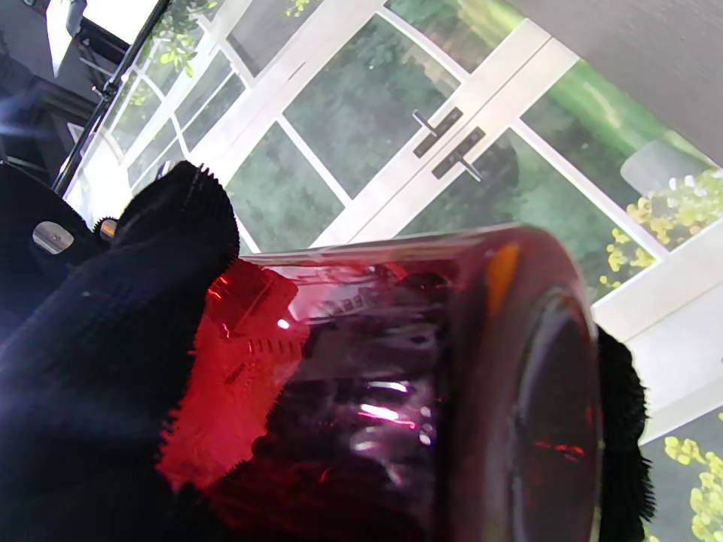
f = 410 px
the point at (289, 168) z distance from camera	0.66 m
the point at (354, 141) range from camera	0.60 m
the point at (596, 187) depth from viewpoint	0.46 m
